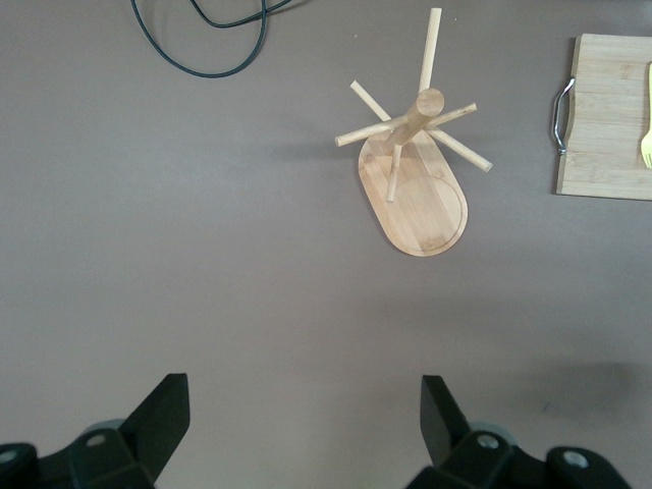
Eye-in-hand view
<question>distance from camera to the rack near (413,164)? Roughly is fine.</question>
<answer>0.62 m</answer>
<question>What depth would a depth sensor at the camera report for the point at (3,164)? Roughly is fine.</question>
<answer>0.65 m</answer>
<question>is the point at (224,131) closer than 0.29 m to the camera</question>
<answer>no</answer>
